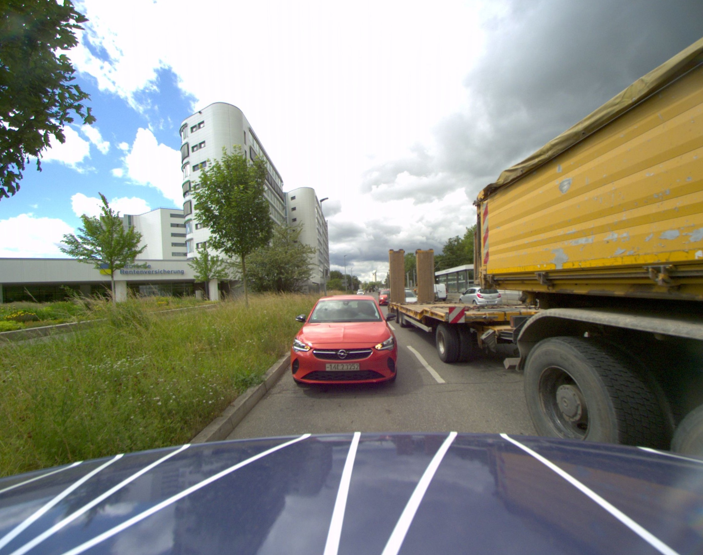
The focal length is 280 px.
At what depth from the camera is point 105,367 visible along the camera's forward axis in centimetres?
509

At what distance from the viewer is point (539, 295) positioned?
2375 millimetres

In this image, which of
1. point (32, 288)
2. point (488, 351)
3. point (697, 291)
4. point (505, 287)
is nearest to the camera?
point (697, 291)

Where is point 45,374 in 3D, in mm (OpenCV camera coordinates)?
(-4841, 1551, 4575)

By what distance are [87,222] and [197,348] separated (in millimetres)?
14899

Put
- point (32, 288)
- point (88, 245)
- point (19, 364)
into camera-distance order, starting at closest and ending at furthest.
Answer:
point (19, 364), point (88, 245), point (32, 288)

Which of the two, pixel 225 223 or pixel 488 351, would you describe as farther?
pixel 225 223

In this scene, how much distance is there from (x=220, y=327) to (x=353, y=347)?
12.2ft

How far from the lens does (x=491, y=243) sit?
3.20 meters

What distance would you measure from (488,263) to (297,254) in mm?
19102

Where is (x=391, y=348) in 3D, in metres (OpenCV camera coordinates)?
(0.63, 1.12, 4.38)

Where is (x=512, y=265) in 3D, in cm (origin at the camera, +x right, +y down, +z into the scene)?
(159, -12, 276)

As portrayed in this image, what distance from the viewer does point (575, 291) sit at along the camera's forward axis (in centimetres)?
203

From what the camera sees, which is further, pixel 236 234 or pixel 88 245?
pixel 88 245

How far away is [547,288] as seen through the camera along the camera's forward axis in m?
2.21

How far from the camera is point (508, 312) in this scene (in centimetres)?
646

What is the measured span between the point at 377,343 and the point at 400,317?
7119mm

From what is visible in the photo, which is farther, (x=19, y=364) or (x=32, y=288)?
(x=32, y=288)

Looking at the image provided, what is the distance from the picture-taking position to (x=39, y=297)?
156ft

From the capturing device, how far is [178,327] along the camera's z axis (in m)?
7.30

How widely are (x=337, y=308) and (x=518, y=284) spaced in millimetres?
3633

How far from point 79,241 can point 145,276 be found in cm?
2051

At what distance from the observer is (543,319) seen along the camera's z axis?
2.82 m
